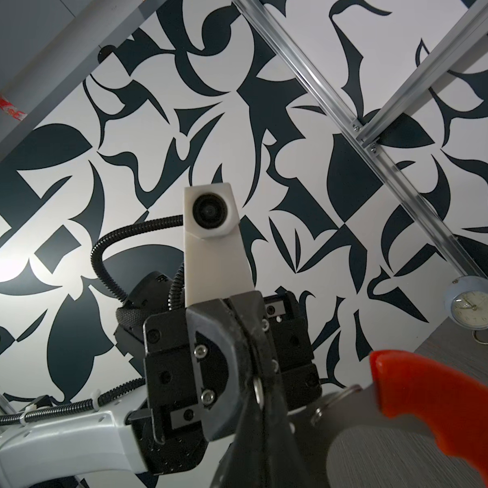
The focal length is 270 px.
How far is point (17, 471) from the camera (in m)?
0.282
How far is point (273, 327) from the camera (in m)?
0.175
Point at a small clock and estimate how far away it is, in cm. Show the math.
Position in the image: (475, 306)
Edge pixels: (473, 276), (476, 330)
Size in pixels = sqrt((476 - 473)^2 + (330 - 276)^2) = 54 px
True size: about 9.1 cm
Depth = focal length * true size / size in pixels = 270 * 9.1 / 54 = 45.5 cm
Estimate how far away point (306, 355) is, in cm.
17.1
